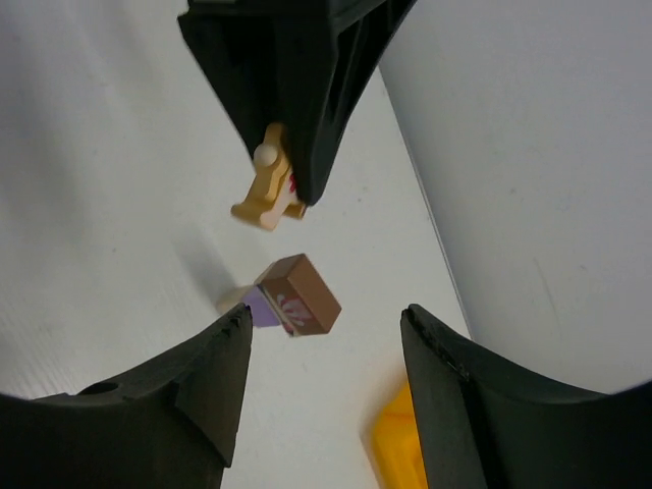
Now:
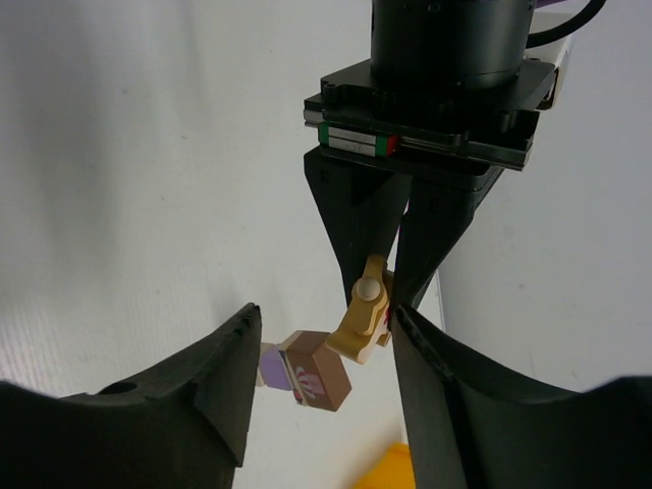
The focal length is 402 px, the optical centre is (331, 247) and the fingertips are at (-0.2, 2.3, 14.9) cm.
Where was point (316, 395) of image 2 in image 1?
[304, 321]
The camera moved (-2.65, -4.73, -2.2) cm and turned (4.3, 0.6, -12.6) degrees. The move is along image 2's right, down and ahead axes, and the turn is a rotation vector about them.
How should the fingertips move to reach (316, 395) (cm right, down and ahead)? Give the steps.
Same point in image 1: (304, 321)
Lens distortion: small
With the camera's turn undone = (304, 321) rotated by (-4.3, -0.6, 12.6) degrees = (280, 344)
Shift in y = 344 - 395 = -51 px
Pixels from centre = 344 - 247 = 97 px
Depth = (focal length · move down - pixels from centre · move ahead) / shift = (402 · (-4.73) - 97 · (-2.2)) / (-51) = (-1901.46 - (-213.4)) / (-51) = -1688.06 / (-51) = 33.1 cm
Right of the camera = (x - centre x) · depth / focal length = (316 - 331) · 33.1 / 402 = -1.2 cm
Down from the camera = (y - centre y) · depth / focal length = (395 - 247) · 33.1 / 402 = 12.2 cm
From the fingertips = (right, down, depth) - fingertips = (-1.2, 12.2, 33.1) - (-0.2, 2.3, 14.9) = (-1.0, 9.9, 18.2) cm
Would the fingertips close on that exact spot? no
